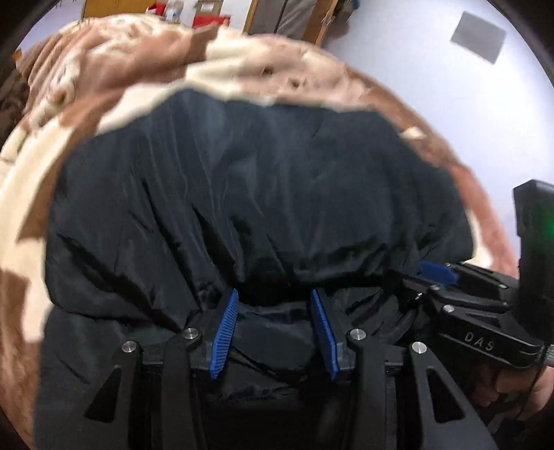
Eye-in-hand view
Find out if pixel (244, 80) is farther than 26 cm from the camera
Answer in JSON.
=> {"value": true}
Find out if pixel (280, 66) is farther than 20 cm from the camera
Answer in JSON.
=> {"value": true}
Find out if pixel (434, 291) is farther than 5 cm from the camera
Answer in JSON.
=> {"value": true}
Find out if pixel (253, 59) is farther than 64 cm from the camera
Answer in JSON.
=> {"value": false}
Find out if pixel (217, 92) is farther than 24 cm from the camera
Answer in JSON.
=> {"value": true}
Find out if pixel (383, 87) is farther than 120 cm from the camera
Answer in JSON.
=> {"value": false}
